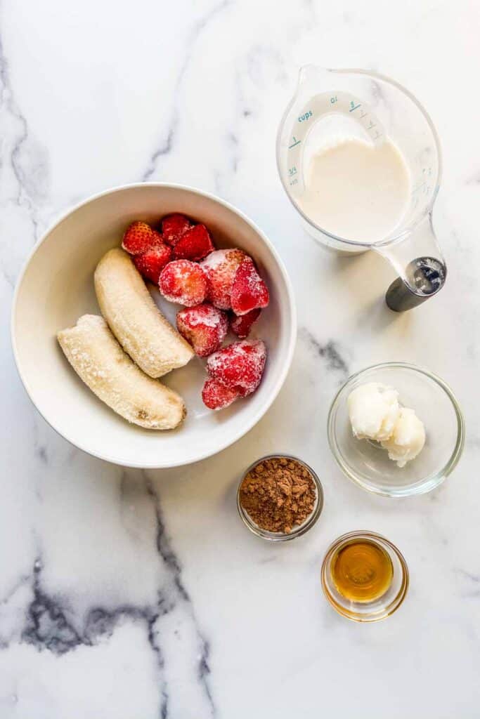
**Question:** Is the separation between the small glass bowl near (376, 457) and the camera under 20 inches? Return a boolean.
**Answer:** false

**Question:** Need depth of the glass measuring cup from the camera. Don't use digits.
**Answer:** twenty-eight inches

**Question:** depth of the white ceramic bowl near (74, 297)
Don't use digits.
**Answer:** twenty-eight inches

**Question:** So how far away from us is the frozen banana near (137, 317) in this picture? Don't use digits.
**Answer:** twenty-eight inches

